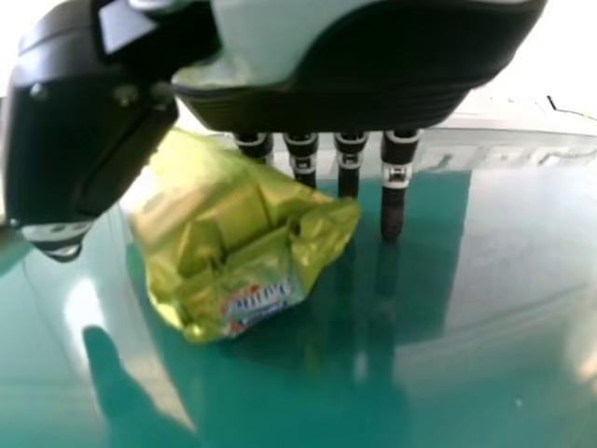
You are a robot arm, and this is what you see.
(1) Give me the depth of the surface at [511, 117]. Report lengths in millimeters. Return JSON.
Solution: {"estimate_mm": 602}
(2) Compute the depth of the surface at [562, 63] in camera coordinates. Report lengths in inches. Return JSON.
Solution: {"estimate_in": 27.5}
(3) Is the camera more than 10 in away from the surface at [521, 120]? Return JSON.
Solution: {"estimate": true}
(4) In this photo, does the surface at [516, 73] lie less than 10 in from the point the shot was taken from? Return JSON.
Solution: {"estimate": false}
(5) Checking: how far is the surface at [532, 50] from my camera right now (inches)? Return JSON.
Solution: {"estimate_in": 26.4}
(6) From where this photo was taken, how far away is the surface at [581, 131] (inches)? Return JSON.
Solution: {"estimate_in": 24.8}
